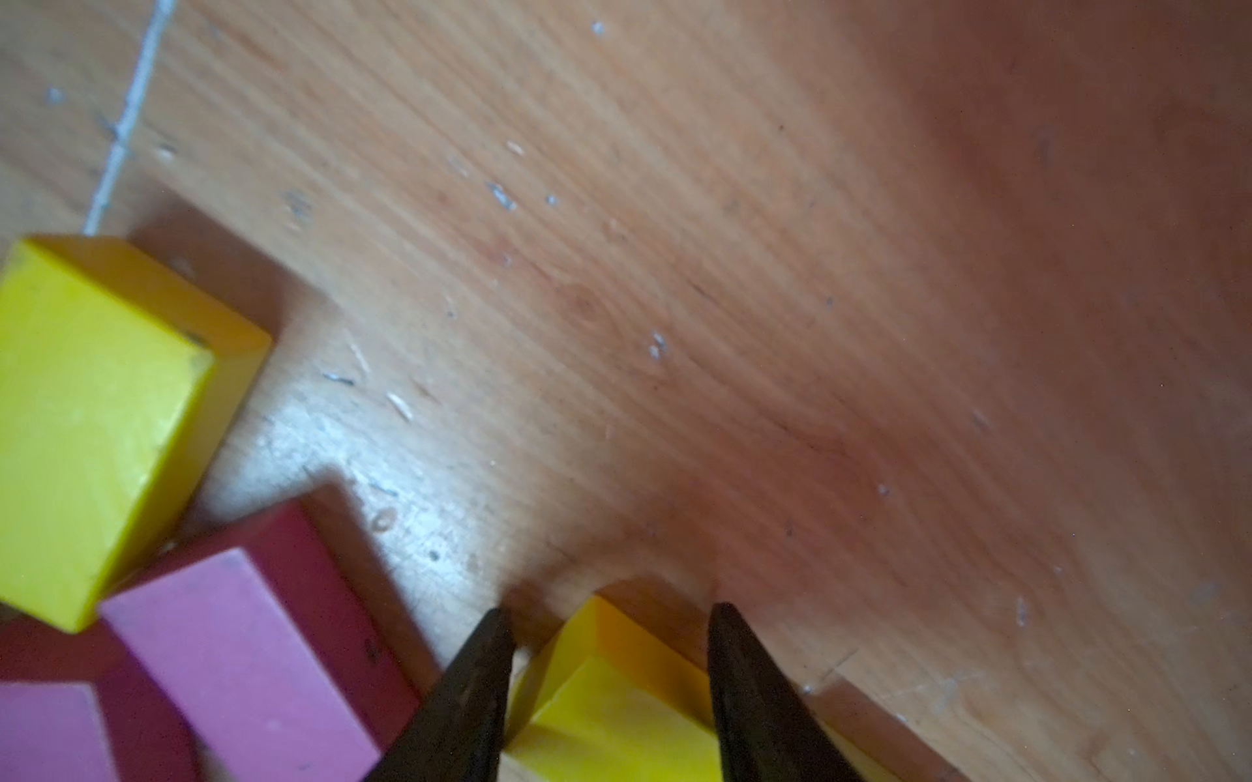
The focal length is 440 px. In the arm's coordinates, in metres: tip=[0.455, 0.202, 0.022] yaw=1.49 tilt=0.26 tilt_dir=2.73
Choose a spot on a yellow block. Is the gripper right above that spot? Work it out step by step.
Yellow block: at (610, 707)
Spot straight below the gripper: (617, 635)
Error right in the image ≈ -0.003 m
Error up in the image ≈ -0.005 m
Image right, in the arm's axes = (cos(yaw), sin(yaw)) = (cos(1.49), sin(1.49)) = (0.081, 0.997)
Image up, in the arm's axes = (-sin(yaw), cos(yaw)) = (-0.997, 0.081)
Move = error right * image right + error up * image up = -0.003 * (0.081, 0.997) + (-0.005) * (-0.997, 0.081) = (0.005, -0.003) m
Goal = tip + move = (0.455, 0.202) + (0.005, -0.003) = (0.460, 0.199) m
Distance to move = sqrt(0.005^2 + (-0.003)^2) = 0.006 m
Lined up (within 0.02 m)? 0.006 < 0.02, so yes
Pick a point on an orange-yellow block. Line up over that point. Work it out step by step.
Orange-yellow block: at (132, 360)
Spot straight below the gripper: (617, 635)
Error right in the image ≈ -0.075 m
Error up in the image ≈ 0.058 m
Image right, in the arm's axes = (cos(yaw), sin(yaw)) = (cos(1.49), sin(1.49)) = (0.081, 0.997)
Image up, in the arm's axes = (-sin(yaw), cos(yaw)) = (-0.997, 0.081)
Move = error right * image right + error up * image up = -0.075 * (0.081, 0.997) + 0.058 * (-0.997, 0.081) = (-0.064, -0.070) m
Goal = tip + move = (0.455, 0.202) + (-0.064, -0.070) = (0.391, 0.132) m
Distance to move = sqrt((-0.064)^2 + (-0.070)^2) = 0.095 m
Lined up already (within 0.02 m)? 0.095 >= 0.02, so no
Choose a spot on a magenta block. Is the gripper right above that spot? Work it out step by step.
Magenta block: at (245, 625)
Spot straight below the gripper: (617, 635)
Error right in the image ≈ -0.066 m
Error up in the image ≈ 0.014 m
Image right, in the arm's axes = (cos(yaw), sin(yaw)) = (cos(1.49), sin(1.49)) = (0.081, 0.997)
Image up, in the arm's axes = (-sin(yaw), cos(yaw)) = (-0.997, 0.081)
Move = error right * image right + error up * image up = -0.066 * (0.081, 0.997) + 0.014 * (-0.997, 0.081) = (-0.019, -0.065) m
Goal = tip + move = (0.455, 0.202) + (-0.019, -0.065) = (0.436, 0.137) m
Distance to move = sqrt((-0.019)^2 + (-0.065)^2) = 0.068 m
Lined up (within 0.02 m)? 0.068 >= 0.02, so no
